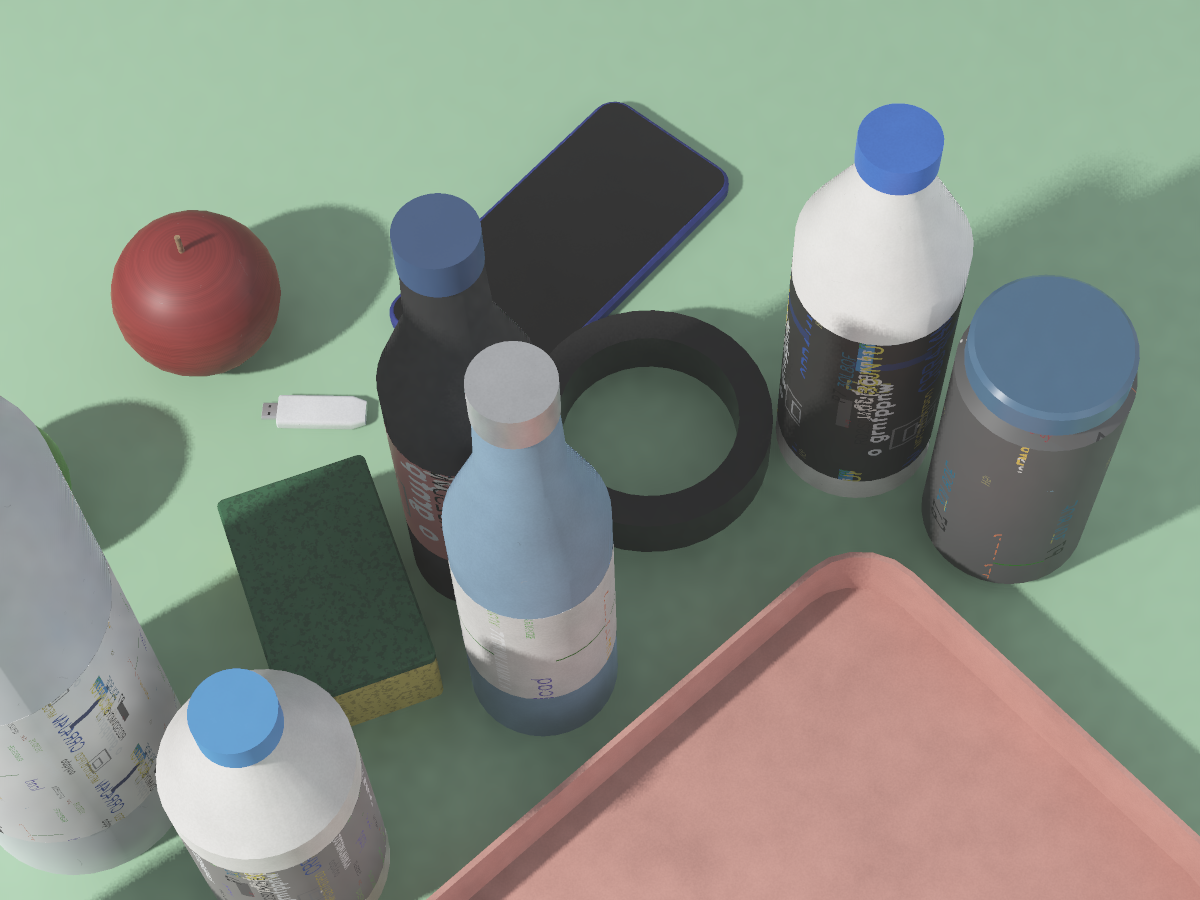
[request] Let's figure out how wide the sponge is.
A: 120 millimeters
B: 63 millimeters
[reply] B
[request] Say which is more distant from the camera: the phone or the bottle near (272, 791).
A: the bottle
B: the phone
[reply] B
